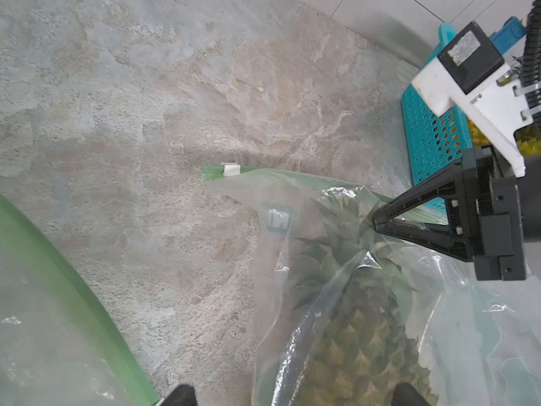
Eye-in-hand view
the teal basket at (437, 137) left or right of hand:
right
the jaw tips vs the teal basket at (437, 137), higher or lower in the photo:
lower
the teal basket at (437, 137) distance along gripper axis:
14in
